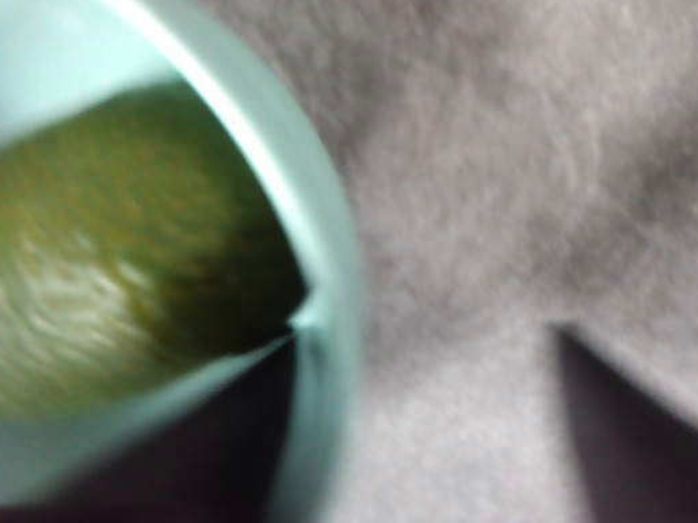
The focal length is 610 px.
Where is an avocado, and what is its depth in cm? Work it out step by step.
Pixel: (138, 259)
Edge pixels: (59, 123), (159, 383)
Size in the image = √((159 - 59)² + (383 - 123)²) = 279 px
True size ≈ 4.4 cm
Distance from the camera = focal length · true size / size in the image = 610 · 4.4 / 279 = 9.6 cm
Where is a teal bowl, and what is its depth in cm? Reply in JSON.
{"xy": [79, 29], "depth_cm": 12.3}
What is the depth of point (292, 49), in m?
0.129
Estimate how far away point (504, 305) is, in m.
0.133
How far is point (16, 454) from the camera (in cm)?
12.7
